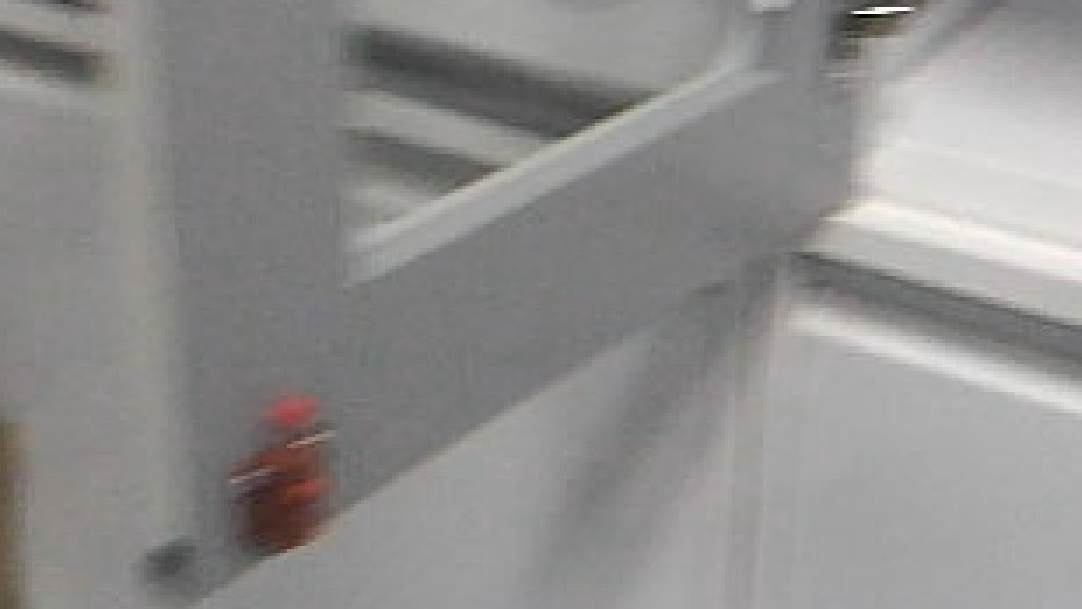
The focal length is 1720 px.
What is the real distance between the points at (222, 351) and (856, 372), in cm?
44.0
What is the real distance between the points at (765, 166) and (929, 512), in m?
0.252
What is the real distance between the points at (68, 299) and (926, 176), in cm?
70.1
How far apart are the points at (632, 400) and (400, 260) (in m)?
0.416
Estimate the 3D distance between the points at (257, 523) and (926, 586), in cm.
47.0
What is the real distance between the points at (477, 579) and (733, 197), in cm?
47.7
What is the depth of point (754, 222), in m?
0.802
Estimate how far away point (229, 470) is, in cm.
59.2
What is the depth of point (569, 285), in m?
0.707
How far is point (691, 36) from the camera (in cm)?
90.2
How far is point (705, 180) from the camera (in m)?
0.758
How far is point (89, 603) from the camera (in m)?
1.457
